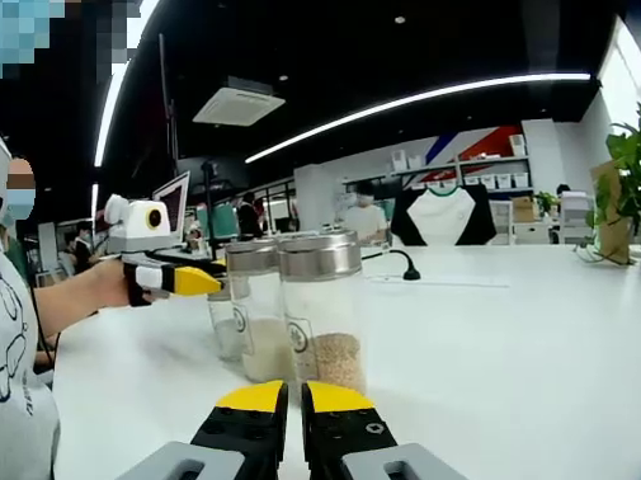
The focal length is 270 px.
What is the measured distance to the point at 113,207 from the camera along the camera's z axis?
25.6 centimetres

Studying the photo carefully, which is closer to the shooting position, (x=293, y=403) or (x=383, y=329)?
(x=293, y=403)

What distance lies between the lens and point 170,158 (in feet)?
3.04

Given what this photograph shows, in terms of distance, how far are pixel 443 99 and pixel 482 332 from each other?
4.85m

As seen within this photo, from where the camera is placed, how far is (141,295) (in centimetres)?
27.2

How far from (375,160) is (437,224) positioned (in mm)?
4575

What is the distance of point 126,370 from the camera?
0.21m

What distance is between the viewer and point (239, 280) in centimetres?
20.4

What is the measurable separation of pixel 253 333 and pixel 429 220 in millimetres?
1092

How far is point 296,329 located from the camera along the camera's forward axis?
0.16 metres

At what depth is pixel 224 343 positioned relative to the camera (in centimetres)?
24.9

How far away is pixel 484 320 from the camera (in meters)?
0.28

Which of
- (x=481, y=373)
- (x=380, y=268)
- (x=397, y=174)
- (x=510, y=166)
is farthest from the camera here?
(x=397, y=174)

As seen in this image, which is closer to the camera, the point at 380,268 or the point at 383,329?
the point at 383,329

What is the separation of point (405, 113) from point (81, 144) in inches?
217.76

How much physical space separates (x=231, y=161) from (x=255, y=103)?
1.30 meters

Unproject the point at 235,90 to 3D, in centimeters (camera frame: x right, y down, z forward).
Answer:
(-92.0, -173.2, 262.3)

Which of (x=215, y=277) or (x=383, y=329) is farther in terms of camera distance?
(x=383, y=329)

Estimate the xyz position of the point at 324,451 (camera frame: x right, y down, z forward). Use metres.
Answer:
(0.003, 0.060, 0.059)

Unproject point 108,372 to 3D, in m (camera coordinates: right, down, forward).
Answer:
(-0.234, 0.145, 0.202)

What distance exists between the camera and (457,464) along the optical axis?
92 mm

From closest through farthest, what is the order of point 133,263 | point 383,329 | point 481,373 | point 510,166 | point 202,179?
point 481,373, point 133,263, point 383,329, point 202,179, point 510,166

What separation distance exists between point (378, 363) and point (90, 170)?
18.715 ft
